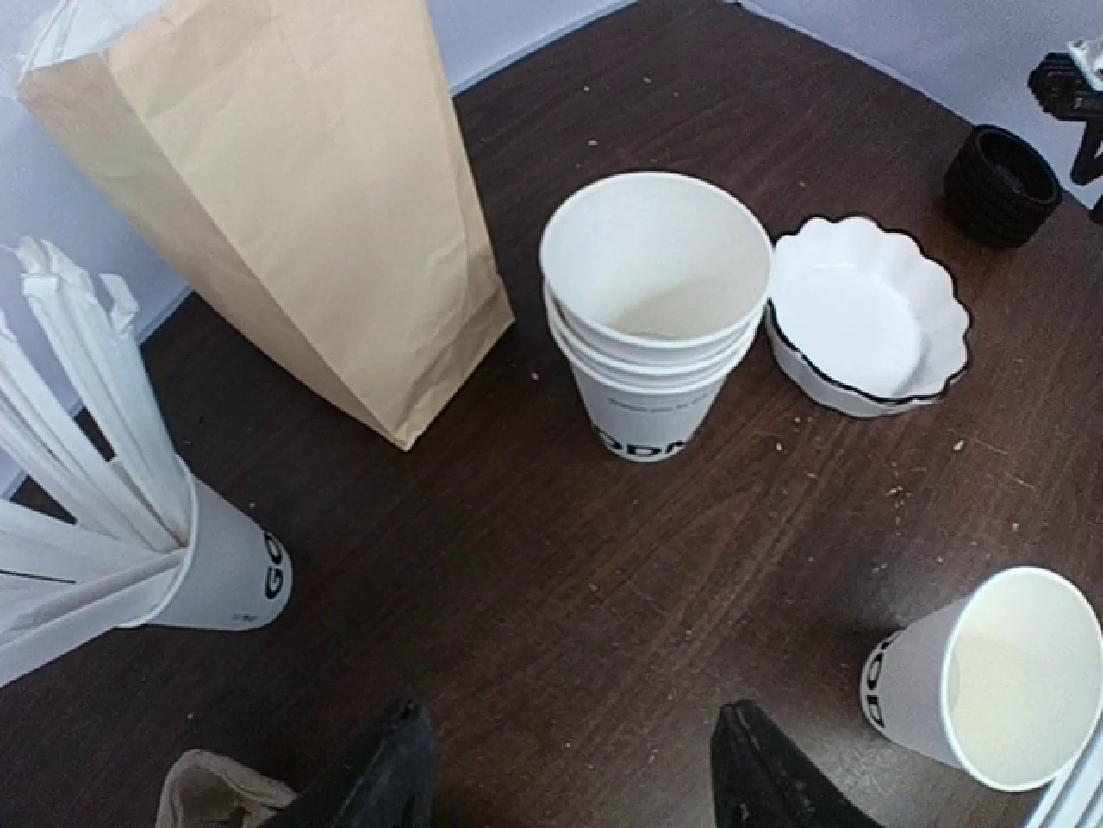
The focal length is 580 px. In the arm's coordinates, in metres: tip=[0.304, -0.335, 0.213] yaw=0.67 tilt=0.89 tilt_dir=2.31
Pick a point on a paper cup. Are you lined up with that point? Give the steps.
Paper cup: pixel (990, 685)
Spot straight below the gripper: (605, 709)
Error right in the image ≈ 0.200 m
Error up in the image ≈ -0.009 m, after correcting for the viewing angle (in raw pixels, the point is above the landing spot)
Image right, in the arm's axes = (cos(yaw), sin(yaw)) = (cos(0.67), sin(0.67)) = (0.784, 0.621)
Image up, in the arm's axes = (-sin(yaw), cos(yaw)) = (-0.621, 0.784)
Move = error right · image right + error up · image up = 0.200 · (0.784, 0.621) + (-0.009) · (-0.621, 0.784) = (0.162, 0.117) m
Goal = tip + move = (0.304, -0.335) + (0.162, 0.117) = (0.466, -0.218) m
Length of the move = √(0.162² + 0.117²) = 0.200 m
Lined up (within 0.02 m)? 0.200 ≥ 0.02, so no
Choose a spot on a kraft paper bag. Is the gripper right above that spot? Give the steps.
Kraft paper bag: pixel (273, 138)
Spot straight below the gripper: (605, 709)
Error right in the image ≈ -0.098 m
Error up in the image ≈ 0.161 m
Image right, in the arm's axes = (cos(yaw), sin(yaw)) = (cos(0.67), sin(0.67)) = (0.784, 0.621)
Image up, in the arm's axes = (-sin(yaw), cos(yaw)) = (-0.621, 0.784)
Move = error right · image right + error up · image up = -0.098 · (0.784, 0.621) + 0.161 · (-0.621, 0.784) = (-0.177, 0.065) m
Goal = tip + move = (0.304, -0.335) + (-0.177, 0.065) = (0.127, -0.270) m
Length of the move = √((-0.177)² + 0.065²) = 0.189 m
Lined up (within 0.02 m)? 0.189 ≥ 0.02, so no
